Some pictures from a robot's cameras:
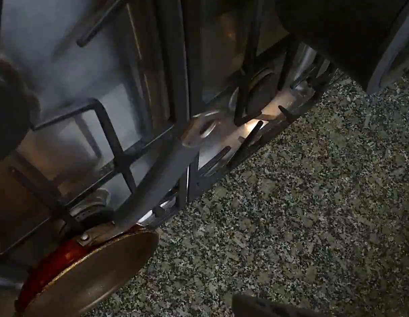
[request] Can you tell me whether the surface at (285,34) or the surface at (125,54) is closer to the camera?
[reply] The surface at (125,54).
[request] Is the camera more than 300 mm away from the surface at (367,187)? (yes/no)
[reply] Yes.
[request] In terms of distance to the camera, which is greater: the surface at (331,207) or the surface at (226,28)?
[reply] The surface at (331,207).
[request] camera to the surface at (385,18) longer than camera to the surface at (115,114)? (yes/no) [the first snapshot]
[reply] No.
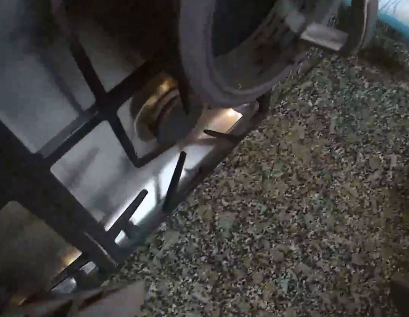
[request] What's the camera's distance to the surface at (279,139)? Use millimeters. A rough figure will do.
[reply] Approx. 619 mm.
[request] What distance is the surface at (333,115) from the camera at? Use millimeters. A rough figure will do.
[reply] Approx. 634 mm.
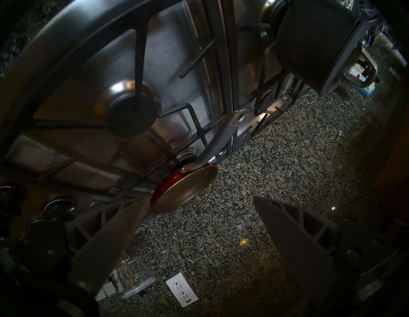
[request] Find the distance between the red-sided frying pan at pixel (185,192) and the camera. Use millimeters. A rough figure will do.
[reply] Approx. 460 mm.
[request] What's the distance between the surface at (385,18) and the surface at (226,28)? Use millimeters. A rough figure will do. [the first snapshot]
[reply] Approx. 132 mm.
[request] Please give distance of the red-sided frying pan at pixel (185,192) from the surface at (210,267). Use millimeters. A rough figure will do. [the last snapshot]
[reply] Approx. 275 mm.
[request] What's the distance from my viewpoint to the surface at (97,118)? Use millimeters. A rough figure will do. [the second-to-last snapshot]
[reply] Approx. 305 mm.
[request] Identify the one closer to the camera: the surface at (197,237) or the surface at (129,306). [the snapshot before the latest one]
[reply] The surface at (129,306).
